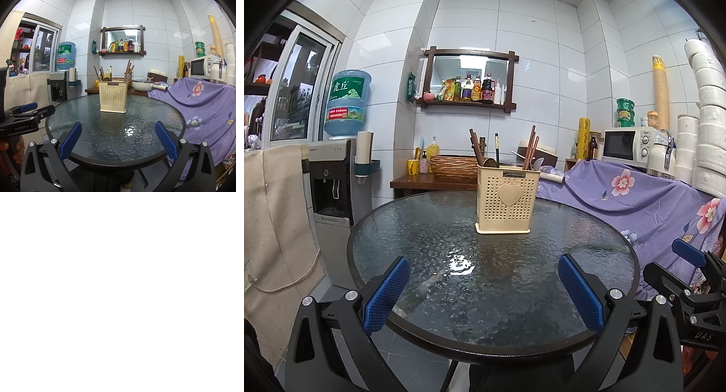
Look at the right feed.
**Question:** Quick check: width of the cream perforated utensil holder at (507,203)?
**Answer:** 13.6 cm.

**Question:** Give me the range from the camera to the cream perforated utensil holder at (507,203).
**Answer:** 41.9 cm.

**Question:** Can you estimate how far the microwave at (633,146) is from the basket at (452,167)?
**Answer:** 108.7 cm.

